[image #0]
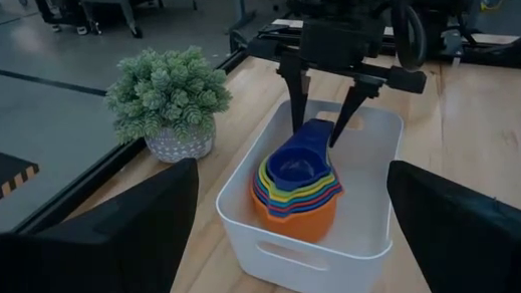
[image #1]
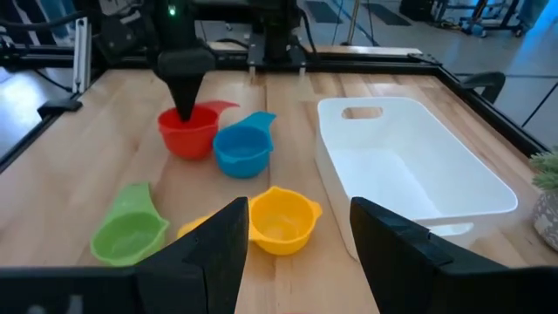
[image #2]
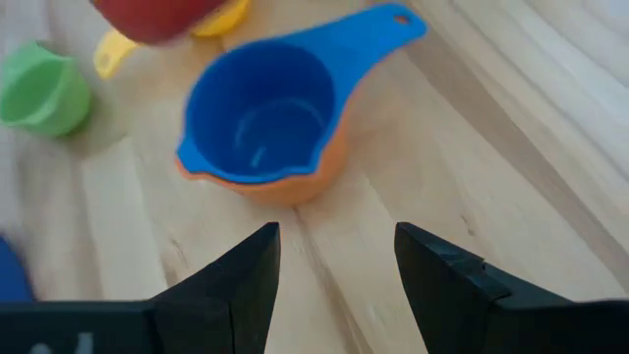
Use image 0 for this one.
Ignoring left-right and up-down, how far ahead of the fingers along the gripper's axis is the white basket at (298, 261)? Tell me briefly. Roughly 99 mm.
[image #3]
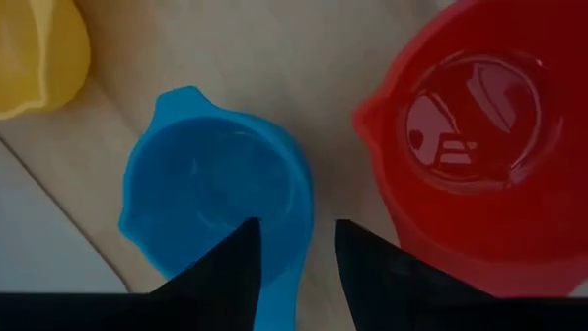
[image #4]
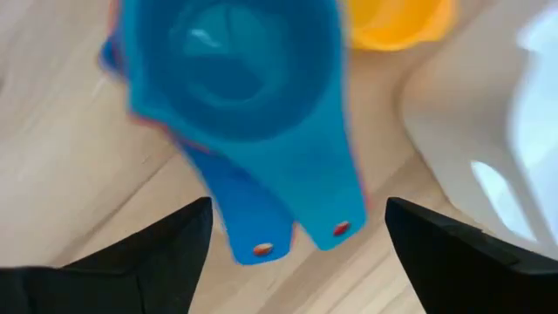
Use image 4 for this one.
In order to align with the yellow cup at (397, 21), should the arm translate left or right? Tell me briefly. Should be right.
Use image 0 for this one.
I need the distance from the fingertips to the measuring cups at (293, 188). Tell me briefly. approx 168 mm
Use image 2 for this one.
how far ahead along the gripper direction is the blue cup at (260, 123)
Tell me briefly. Around 118 mm to go.
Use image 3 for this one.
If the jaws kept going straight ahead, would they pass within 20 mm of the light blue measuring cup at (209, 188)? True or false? False.
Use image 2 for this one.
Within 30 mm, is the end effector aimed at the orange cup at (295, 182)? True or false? True.
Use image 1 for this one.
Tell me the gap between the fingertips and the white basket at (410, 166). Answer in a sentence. The white basket at (410, 166) is 330 mm away.
